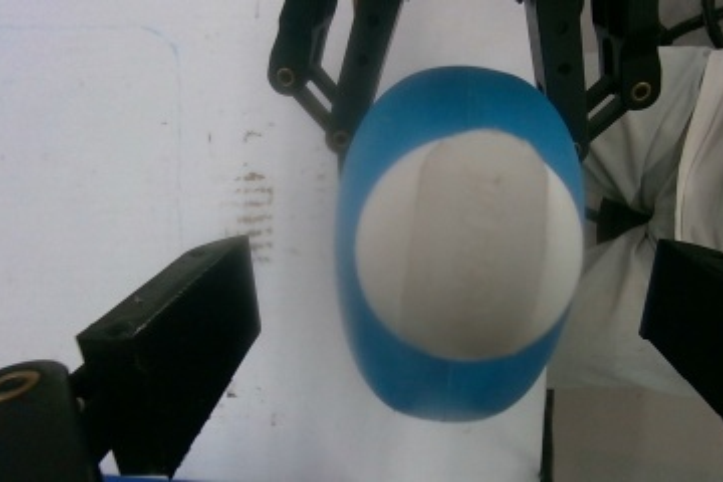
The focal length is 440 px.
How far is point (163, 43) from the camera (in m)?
0.345
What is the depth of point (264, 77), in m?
0.343
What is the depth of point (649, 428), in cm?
102.2
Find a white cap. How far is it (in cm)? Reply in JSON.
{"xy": [466, 242], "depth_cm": 6.2}
